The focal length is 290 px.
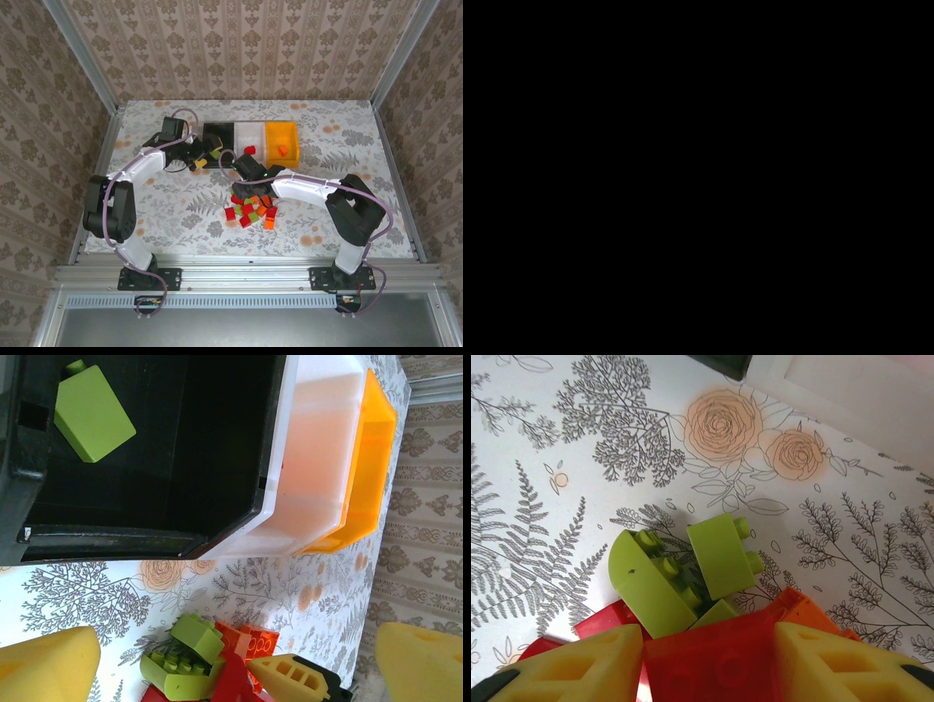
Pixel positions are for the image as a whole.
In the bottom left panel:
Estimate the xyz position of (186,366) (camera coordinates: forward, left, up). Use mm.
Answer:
(202, 31, 112)

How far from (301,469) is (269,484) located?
0.393ft

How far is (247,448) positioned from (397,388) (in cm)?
57.0

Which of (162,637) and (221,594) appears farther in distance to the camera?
(221,594)

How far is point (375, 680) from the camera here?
0.711 m

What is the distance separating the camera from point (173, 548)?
178 millimetres

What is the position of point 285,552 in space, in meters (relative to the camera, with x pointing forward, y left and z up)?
(0.279, -0.051, -0.023)

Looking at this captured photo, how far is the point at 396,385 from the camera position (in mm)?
565

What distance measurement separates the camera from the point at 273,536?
0.249 meters

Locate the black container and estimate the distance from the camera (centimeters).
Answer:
(176, 440), 20.5 centimeters

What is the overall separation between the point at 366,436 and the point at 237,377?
9.34 inches

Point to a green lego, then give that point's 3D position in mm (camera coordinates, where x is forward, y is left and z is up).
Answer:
[92, 414], at (148, 71, 58)

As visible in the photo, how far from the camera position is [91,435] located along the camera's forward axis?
150mm

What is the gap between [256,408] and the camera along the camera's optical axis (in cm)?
16.3

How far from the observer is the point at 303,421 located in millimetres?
277

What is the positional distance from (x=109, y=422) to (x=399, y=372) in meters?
0.625

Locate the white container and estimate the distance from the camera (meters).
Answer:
(319,448), 0.266 meters

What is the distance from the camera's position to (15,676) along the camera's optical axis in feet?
0.206

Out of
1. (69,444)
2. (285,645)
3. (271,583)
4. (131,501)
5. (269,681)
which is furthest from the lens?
(285,645)

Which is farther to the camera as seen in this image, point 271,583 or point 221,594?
point 271,583
